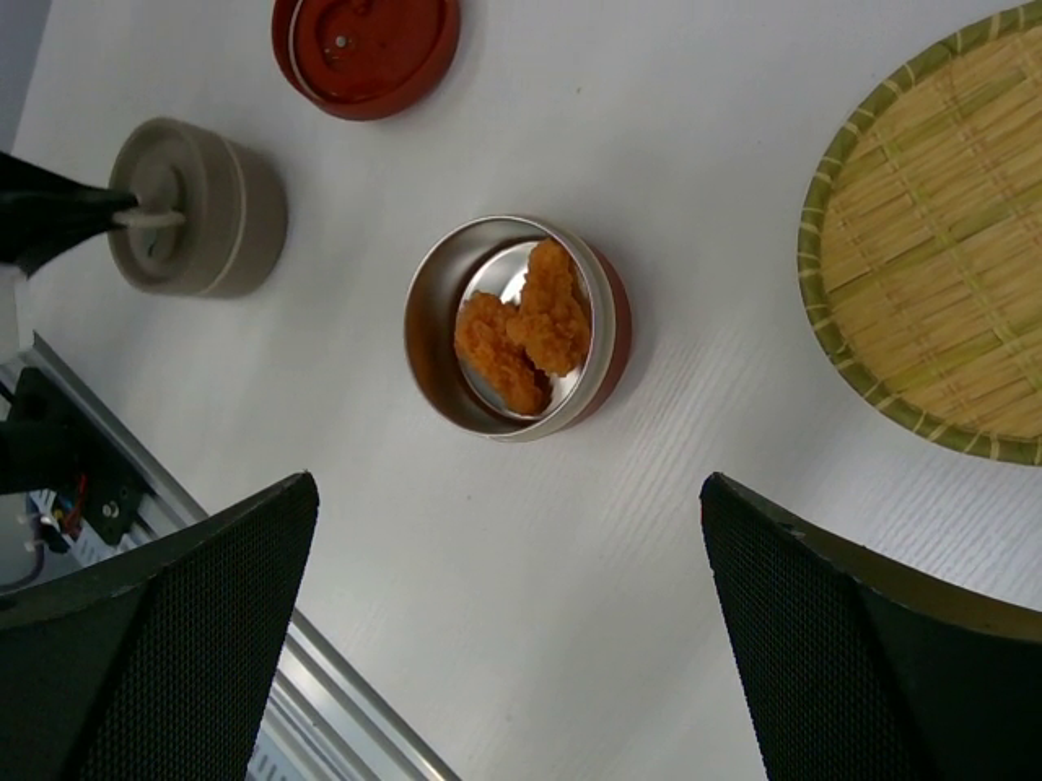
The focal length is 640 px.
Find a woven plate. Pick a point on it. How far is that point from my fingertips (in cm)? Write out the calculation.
Where the fingertips would meet: at (504, 482), depth ≈ 14.9 cm
Woven plate: at (936, 244), depth ≈ 26.8 cm
Ahead = object depth - fingertip depth = 26.8 - 14.9 = 11.9 cm
Right of the fingertips ≈ 18.1 cm
Down from the fingertips ≈ -8.4 cm
Total distance = √(ahead² + right² + down²) = √(11.9² + 18.1² + (-8.4)²) = 23.2 cm
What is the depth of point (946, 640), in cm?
6.5
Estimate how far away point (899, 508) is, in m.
0.284
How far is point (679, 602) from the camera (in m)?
0.331
